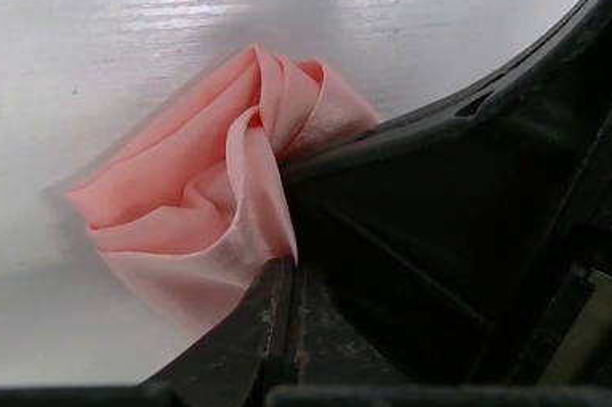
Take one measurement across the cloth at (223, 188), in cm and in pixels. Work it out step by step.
Real size ~ 7.4 cm
Edges: (120, 278), (344, 84)
Size in the image = sqrt((344 - 120)**2 + (278 - 84)**2) = 296 px
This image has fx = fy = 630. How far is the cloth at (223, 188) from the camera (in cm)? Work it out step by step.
Distance = focal length * real size / size in the image = 630 * 7.4 / 296 = 15.8 cm
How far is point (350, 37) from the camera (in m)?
0.19
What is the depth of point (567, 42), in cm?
10.2
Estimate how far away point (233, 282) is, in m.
0.15
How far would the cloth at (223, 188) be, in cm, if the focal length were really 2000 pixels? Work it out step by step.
Distance = focal length * real size / size in the image = 2000 * 7.4 / 296 = 50.0 cm
